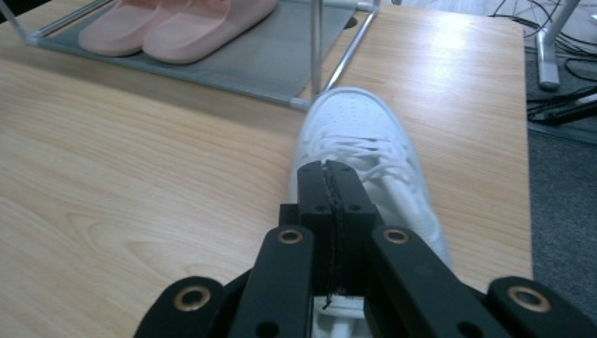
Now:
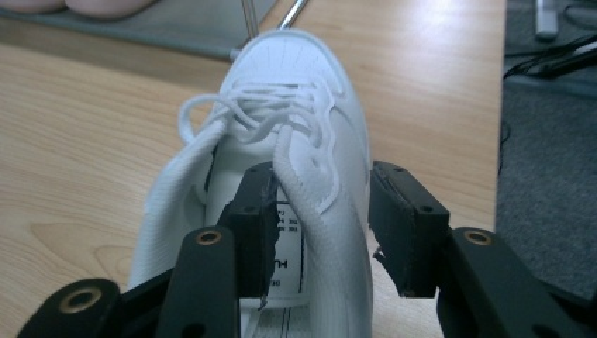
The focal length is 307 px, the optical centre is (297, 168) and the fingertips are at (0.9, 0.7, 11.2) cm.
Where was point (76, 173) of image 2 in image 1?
[163, 199]
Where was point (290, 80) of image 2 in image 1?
[369, 135]
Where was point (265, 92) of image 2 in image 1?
[351, 143]
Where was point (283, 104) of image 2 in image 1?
[371, 156]
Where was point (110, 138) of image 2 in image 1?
[189, 169]
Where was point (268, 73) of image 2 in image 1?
[347, 127]
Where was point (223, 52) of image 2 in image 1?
[284, 99]
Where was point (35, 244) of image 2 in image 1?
[134, 259]
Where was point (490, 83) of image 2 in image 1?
[518, 138]
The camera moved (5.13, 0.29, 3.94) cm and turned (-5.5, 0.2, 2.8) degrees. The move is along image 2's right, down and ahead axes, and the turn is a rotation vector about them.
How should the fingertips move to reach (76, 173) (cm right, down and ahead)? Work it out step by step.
In image 1: (163, 199)
Lens distortion: small
With the camera's turn undone = (163, 199) rotated by (5.5, -0.2, -2.8) degrees = (163, 176)
Parallax in x = 163 - 76 = 87 px
Pixels from centre = 163 - 297 = -134 px
Depth = (focal length * move right - pixels from centre * move ahead) / parallax = (307 * 5.13 - (-134) * 3.94) / 87 = (1574.91 - (-527.96)) / 87 = 2102.87 / 87 = 24.2 cm
Right of the camera ~ -17.6 cm
Down from the camera ~ 0.4 cm
From the fingertips = (right, down, depth) - fingertips = (-17.6, 0.4, 24.2) - (0.9, 0.7, 11.2) = (-18.5, -0.3, 13.0) cm
If I closed now, would that point be between the fingertips? no
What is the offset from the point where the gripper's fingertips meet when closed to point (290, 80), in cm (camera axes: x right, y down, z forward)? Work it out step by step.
In image 1: (369, 135)
Lens distortion: small
With the camera's turn undone = (369, 135) rotated by (5.5, -0.2, -2.8) degrees = (367, 101)
Parallax in x = 367 - 290 = 77 px
Pixels from centre = 367 - 297 = 70 px
Depth = (focal length * move right - pixels from centre * move ahead) / parallax = (307 * 5.13 - 70 * 3.94) / 77 = (1574.91 - 275.8) / 77 = 1299.11 / 77 = 16.9 cm
Right of the camera = (x - centre x) * depth / focal length = (290 - 297) * 16.9 / 307 = -0.4 cm
Down from the camera = (y - centre y) * depth / focal length = (80 - 168) * 16.9 / 307 = -4.8 cm
From the fingertips = (right, down, depth) - fingertips = (-0.4, -4.8, 16.9) - (0.9, 0.7, 11.2) = (-1.3, -5.5, 5.7) cm
If I closed now, would that point be between the fingertips? no
